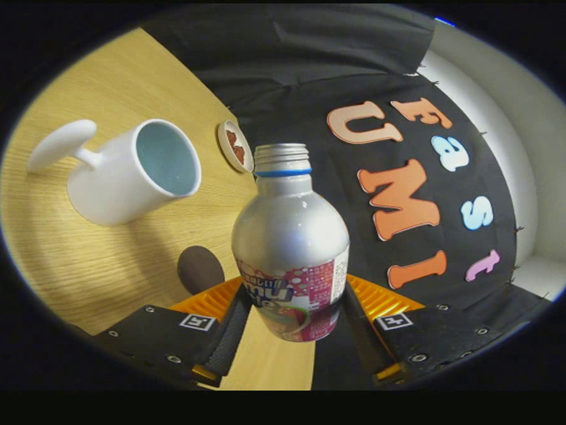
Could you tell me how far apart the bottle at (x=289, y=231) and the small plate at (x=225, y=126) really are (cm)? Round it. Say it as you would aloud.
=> Forty-eight centimetres
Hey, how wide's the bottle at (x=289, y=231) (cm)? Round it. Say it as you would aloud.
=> Six centimetres
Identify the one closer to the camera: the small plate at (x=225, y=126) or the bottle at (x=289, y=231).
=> The bottle
